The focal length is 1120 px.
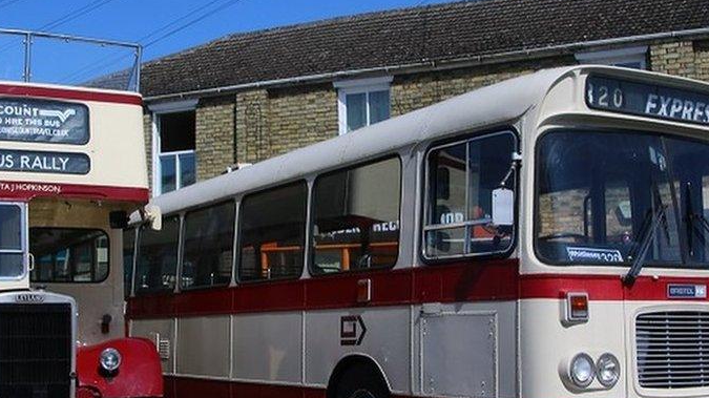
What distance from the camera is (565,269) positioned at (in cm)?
750

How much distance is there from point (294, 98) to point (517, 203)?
49.8ft

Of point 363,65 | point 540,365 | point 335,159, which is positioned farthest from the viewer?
point 363,65

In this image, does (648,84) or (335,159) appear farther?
(335,159)

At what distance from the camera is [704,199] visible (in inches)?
331

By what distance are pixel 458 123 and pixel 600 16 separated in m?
13.1

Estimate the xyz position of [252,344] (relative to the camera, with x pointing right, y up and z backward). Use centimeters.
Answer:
(-102, -146, -1108)

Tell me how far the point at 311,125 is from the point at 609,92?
14.5 meters

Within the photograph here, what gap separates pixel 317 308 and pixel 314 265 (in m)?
0.40

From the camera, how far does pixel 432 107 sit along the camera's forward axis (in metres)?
8.99

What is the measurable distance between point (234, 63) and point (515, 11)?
622 cm

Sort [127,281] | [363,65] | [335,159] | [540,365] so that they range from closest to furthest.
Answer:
1. [540,365]
2. [335,159]
3. [127,281]
4. [363,65]

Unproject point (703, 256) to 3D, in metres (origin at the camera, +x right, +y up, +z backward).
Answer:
(2.53, -0.42, -8.25)

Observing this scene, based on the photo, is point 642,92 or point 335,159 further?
point 335,159

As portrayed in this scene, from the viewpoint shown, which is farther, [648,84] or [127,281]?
[127,281]

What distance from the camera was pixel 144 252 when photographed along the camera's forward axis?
1412 cm

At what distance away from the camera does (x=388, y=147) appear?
30.5 feet

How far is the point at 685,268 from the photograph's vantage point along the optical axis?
26.4 feet

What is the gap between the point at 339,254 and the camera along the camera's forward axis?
9824 mm

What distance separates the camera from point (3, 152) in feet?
34.1

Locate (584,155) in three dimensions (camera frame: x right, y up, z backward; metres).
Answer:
(1.62, 0.30, -7.95)

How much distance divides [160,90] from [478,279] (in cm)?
1721

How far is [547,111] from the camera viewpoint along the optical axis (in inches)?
306
